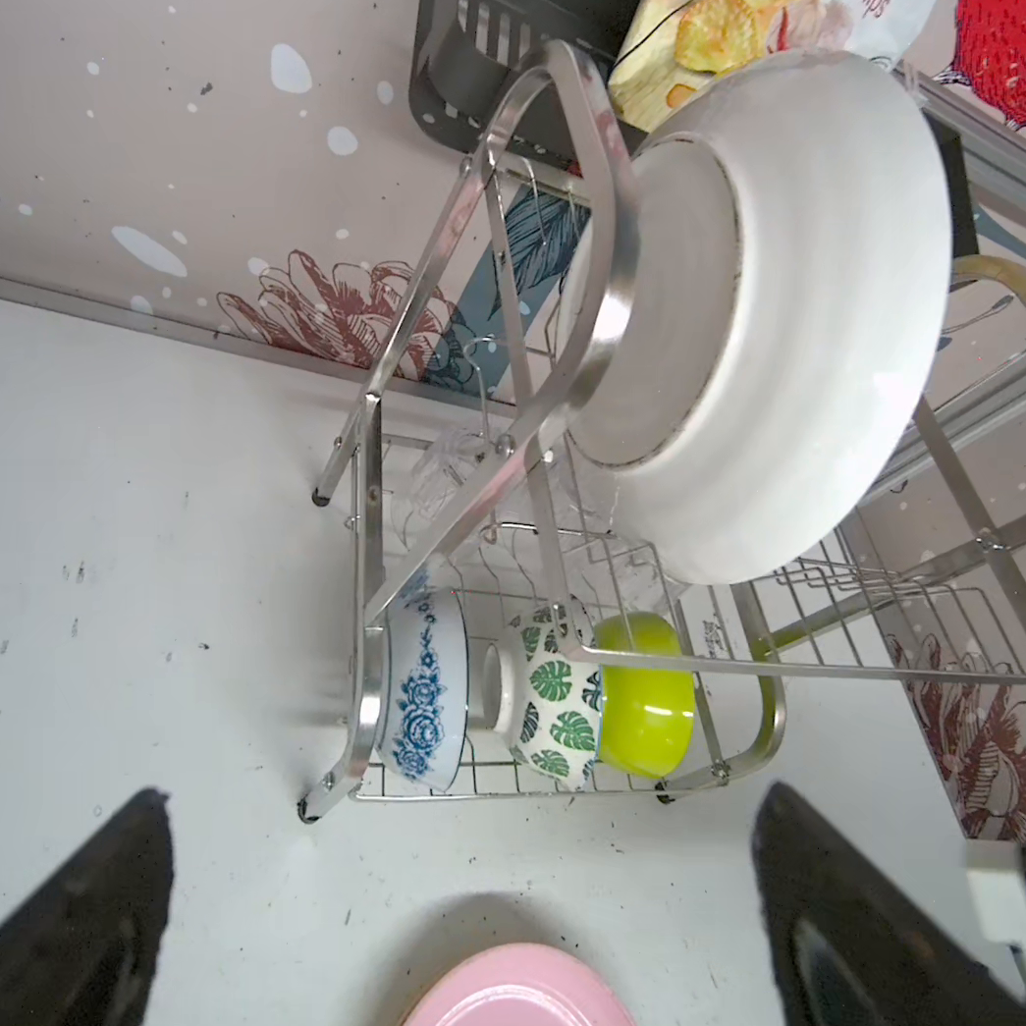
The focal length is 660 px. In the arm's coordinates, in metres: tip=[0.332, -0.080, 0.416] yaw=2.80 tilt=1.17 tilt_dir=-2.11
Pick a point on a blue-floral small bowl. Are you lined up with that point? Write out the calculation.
Blue-floral small bowl: pixel (427, 681)
Where the gripper would land if lowered vertically: (158, 954)
Error right in the picture ~ 0.104 m
Error up in the picture ~ 0.114 m
Picture right, in the arm's axes = (cos(yaw), sin(yaw)) = (cos(2.80), sin(2.80)) = (-0.942, 0.335)
Picture up, in the arm's axes = (-sin(yaw), cos(yaw)) = (-0.335, -0.942)
Move = error right * picture right + error up * picture up = 0.104 * (-0.942, 0.335) + 0.114 * (-0.335, -0.942) = (-0.136, -0.073) m
New position = tip + move = (0.332, -0.080) + (-0.136, -0.073) = (0.196, -0.153) m
Distance to move = sqrt((-0.136)**2 + (-0.073)**2) = 0.154 m
Lined up (within 0.02 m)? 0.154 >= 0.02, so no
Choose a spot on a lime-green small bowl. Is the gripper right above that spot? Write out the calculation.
Lime-green small bowl: pixel (650, 710)
Where the gripper would land if lowered vertically: (158, 954)
Error right in the picture ~ 0.272 m
Error up in the picture ~ 0.121 m
Picture right, in the arm's axes = (cos(yaw), sin(yaw)) = (cos(2.80), sin(2.80)) = (-0.942, 0.335)
Picture up, in the arm's axes = (-sin(yaw), cos(yaw)) = (-0.335, -0.942)
Move = error right * picture right + error up * picture up = 0.272 * (-0.942, 0.335) + 0.121 * (-0.335, -0.942) = (-0.297, -0.023) m
New position = tip + move = (0.332, -0.080) + (-0.297, -0.023) = (0.035, -0.103) m
Distance to move = sqrt((-0.297)**2 + (-0.023)**2) = 0.298 m
Lined up (within 0.02 m)? 0.298 >= 0.02, so no
